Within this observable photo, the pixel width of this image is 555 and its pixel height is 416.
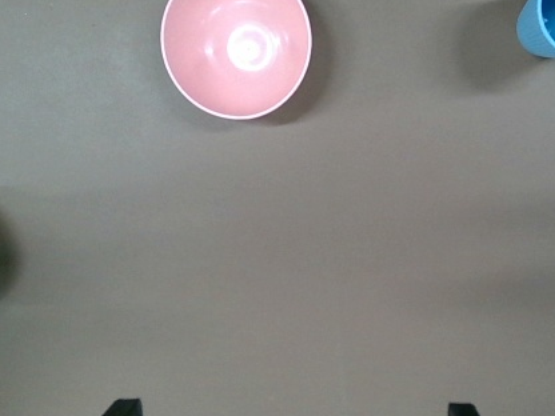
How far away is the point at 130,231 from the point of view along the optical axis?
0.571m

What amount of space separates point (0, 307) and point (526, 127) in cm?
60.1

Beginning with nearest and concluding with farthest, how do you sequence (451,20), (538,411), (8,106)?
(451,20), (538,411), (8,106)

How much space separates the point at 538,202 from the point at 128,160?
0.420 meters

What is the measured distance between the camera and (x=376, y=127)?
50.6cm

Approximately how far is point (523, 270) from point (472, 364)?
0.382ft

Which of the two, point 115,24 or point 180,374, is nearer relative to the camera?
point 115,24

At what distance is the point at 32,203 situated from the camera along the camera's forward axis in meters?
0.585

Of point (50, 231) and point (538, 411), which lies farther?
point (50, 231)

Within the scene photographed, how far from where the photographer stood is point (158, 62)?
0.534 meters

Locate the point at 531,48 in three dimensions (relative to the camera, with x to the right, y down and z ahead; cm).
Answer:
(22.9, -14.4, 44.6)

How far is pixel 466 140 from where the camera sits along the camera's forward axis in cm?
49.2

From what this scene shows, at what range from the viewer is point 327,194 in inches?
20.70

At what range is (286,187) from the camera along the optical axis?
53.2 centimetres

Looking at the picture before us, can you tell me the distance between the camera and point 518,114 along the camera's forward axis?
479 millimetres

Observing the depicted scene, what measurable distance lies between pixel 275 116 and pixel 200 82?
3.08 inches

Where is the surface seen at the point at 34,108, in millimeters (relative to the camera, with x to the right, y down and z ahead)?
(-250, -102, 565)

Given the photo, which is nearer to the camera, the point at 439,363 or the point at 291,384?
the point at 439,363

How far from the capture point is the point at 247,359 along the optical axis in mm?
574

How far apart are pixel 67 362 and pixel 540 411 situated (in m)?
0.535

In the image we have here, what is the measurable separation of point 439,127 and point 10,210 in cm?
46.4

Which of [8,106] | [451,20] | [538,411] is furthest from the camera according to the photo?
[8,106]

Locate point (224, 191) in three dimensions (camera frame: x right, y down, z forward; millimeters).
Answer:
(-53, -17, 545)
